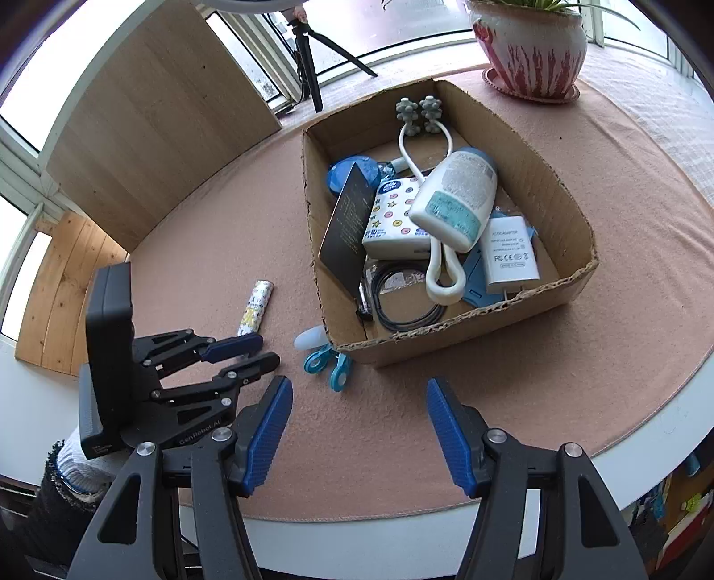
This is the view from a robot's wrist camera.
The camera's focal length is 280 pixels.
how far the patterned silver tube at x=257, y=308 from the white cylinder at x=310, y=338 79 mm
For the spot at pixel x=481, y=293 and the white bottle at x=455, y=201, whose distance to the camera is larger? the spot at pixel x=481, y=293
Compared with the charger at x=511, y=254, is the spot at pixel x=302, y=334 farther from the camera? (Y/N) Y
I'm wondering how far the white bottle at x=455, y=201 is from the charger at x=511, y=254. 53 mm
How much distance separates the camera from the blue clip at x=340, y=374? 198 mm
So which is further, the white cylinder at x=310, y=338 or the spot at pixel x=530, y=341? the white cylinder at x=310, y=338
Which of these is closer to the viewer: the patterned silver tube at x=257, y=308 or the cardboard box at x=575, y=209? the cardboard box
